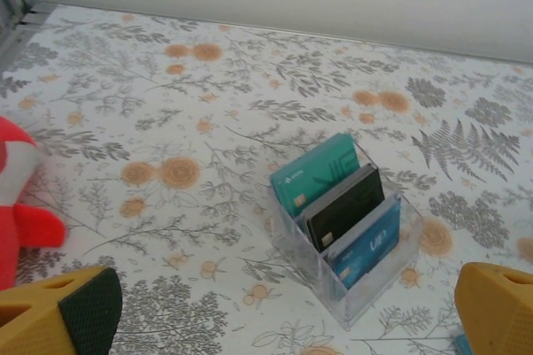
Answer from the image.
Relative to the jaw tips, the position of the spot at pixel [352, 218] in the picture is higher.
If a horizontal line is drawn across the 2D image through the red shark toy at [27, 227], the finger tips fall below it.
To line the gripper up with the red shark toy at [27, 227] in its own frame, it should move 8.1 in to the left and 4.0 in down.
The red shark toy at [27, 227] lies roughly 10.8 in from the fingertips.
